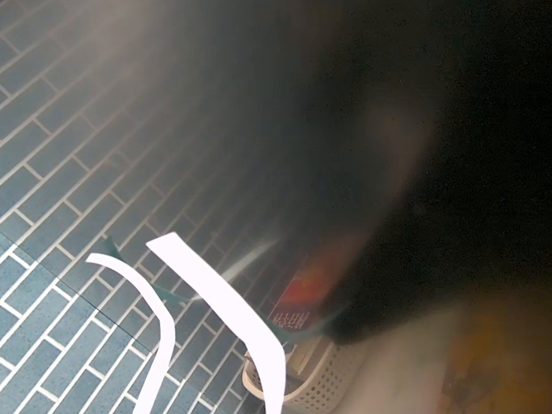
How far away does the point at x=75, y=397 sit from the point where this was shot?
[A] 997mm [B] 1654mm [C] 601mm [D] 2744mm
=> C
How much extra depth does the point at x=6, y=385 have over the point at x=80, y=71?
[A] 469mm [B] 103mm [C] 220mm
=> A
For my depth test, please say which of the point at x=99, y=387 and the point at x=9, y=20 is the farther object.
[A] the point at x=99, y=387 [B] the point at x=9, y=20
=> A
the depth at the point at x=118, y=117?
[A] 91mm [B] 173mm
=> A
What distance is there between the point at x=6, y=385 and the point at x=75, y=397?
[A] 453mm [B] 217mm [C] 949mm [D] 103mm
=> D
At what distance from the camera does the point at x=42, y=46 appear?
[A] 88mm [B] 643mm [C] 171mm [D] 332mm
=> A
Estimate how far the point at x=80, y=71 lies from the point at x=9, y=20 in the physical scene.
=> 20mm
